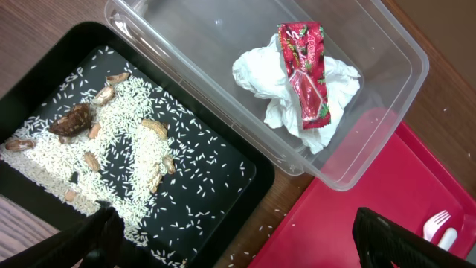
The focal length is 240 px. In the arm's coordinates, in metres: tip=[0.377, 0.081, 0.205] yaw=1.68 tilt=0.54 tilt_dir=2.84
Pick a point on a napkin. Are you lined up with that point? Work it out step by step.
Napkin: pixel (275, 94)
Spot straight below the gripper: (197, 167)
Error right in the image ≈ 0.086 m
Error up in the image ≈ 0.088 m
Image right, in the arm's axes = (cos(yaw), sin(yaw)) = (cos(1.68), sin(1.68)) = (-0.109, 0.994)
Image up, in the arm's axes = (-sin(yaw), cos(yaw)) = (-0.994, -0.109)
Move = error right · image right + error up · image up = 0.086 · (-0.109, 0.994) + 0.088 · (-0.994, -0.109) = (-0.097, 0.076) m
New position = tip + move = (0.377, 0.081) + (-0.097, 0.076) = (0.280, 0.157) m
Length of the move = √((-0.097)² + 0.076²) = 0.123 m
Lined up (within 0.02 m)? 0.123 ≥ 0.02, so no
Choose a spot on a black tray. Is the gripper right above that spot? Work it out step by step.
Black tray: pixel (208, 185)
Spot straight below the gripper: (197, 167)
Error right in the image ≈ 0.015 m
Error up in the image ≈ -0.024 m
Image right, in the arm's axes = (cos(yaw), sin(yaw)) = (cos(1.68), sin(1.68)) = (-0.109, 0.994)
Image up, in the arm's axes = (-sin(yaw), cos(yaw)) = (-0.994, -0.109)
Move = error right · image right + error up · image up = 0.015 · (-0.109, 0.994) + (-0.024) · (-0.994, -0.109) = (0.022, 0.018) m
New position = tip + move = (0.377, 0.081) + (0.022, 0.018) = (0.399, 0.099) m
Length of the move = √(0.022² + 0.018²) = 0.028 m
Lined up (within 0.02 m)? 0.028 ≥ 0.02, so no
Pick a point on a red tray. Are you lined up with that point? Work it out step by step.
Red tray: pixel (372, 201)
Spot straight below the gripper: (197, 167)
Error right in the image ≈ 0.266 m
Error up in the image ≈ -0.056 m
Image right, in the arm's axes = (cos(yaw), sin(yaw)) = (cos(1.68), sin(1.68)) = (-0.109, 0.994)
Image up, in the arm's axes = (-sin(yaw), cos(yaw)) = (-0.994, -0.109)
Move = error right · image right + error up · image up = 0.266 · (-0.109, 0.994) + (-0.056) · (-0.994, -0.109) = (0.027, 0.271) m
New position = tip + move = (0.377, 0.081) + (0.027, 0.271) = (0.404, 0.352) m
Length of the move = √(0.027² + 0.271²) = 0.272 m
Lined up (within 0.02 m)? 0.272 ≥ 0.02, so no
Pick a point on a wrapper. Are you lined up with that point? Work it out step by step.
Wrapper: pixel (305, 63)
Spot straight below the gripper: (197, 167)
Error right in the image ≈ 0.120 m
Error up in the image ≈ 0.126 m
Image right, in the arm's axes = (cos(yaw), sin(yaw)) = (cos(1.68), sin(1.68)) = (-0.109, 0.994)
Image up, in the arm's axes = (-sin(yaw), cos(yaw)) = (-0.994, -0.109)
Move = error right · image right + error up · image up = 0.120 · (-0.109, 0.994) + 0.126 · (-0.994, -0.109) = (-0.138, 0.106) m
New position = tip + move = (0.377, 0.081) + (-0.138, 0.106) = (0.239, 0.187) m
Length of the move = √((-0.138)² + 0.106²) = 0.174 m
Lined up (within 0.02 m)? 0.174 ≥ 0.02, so no
